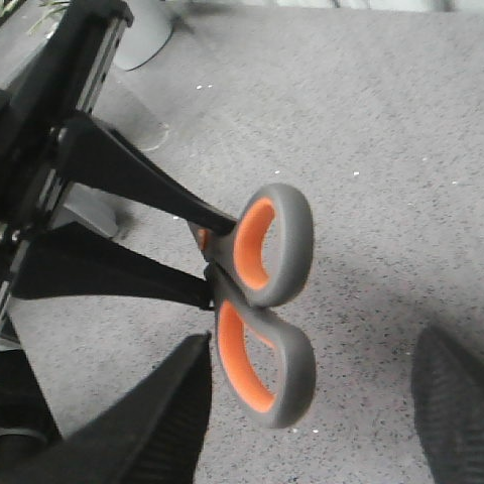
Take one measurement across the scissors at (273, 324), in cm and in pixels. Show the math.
Actual span ≈ 7.3 cm
Edge pixels: (247, 204), (294, 421)
Span in pixels = √((294 - 247)² + (421 - 204)²) = 222 px
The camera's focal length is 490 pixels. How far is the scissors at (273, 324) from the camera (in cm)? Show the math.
Distance = focal length × actual span / span in pixels = 490 × 7.3 / 222 = 16.1 cm
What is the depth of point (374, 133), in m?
0.525
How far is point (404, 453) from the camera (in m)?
0.332
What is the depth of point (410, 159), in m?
0.479
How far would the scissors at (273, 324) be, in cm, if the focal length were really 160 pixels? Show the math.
Distance = focal length × actual span / span in pixels = 160 × 7.3 / 222 = 5.3 cm
